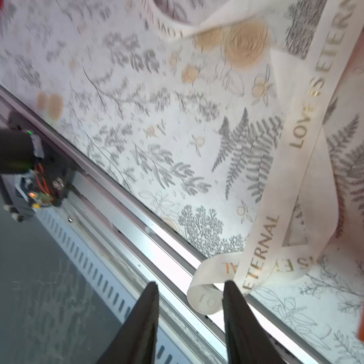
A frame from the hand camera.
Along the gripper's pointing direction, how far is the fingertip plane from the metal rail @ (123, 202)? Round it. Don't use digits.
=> Fifteen centimetres
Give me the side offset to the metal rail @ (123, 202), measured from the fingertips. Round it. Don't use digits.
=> Left eight centimetres
